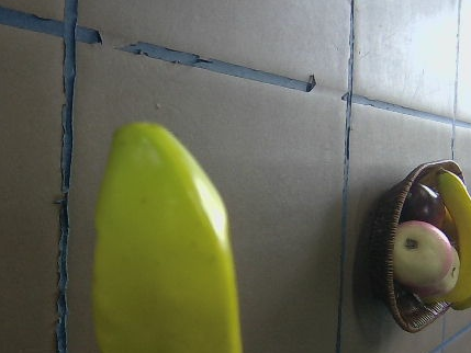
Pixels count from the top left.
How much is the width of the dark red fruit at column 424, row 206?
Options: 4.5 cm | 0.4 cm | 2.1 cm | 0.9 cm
4.5 cm
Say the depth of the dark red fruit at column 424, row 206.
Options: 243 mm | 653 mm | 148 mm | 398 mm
653 mm
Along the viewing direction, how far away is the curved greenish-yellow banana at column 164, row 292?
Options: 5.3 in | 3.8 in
5.3 in
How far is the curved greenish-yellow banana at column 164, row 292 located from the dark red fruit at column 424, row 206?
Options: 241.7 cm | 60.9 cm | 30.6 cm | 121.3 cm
60.9 cm
